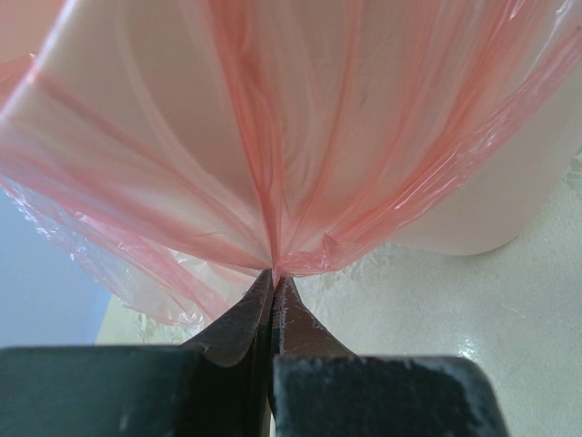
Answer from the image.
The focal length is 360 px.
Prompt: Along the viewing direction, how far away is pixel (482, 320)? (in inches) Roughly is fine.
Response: Roughly 9 inches.

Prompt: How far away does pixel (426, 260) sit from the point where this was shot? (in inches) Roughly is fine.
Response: The camera is 11 inches from pixel (426, 260).

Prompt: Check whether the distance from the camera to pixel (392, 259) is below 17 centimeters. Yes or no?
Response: No

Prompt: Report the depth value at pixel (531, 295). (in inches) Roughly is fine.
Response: Somewhere near 9 inches.

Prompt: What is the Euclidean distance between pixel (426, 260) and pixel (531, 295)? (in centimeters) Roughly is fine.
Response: About 7 centimeters.

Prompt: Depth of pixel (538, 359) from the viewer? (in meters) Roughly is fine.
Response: About 0.21 meters.

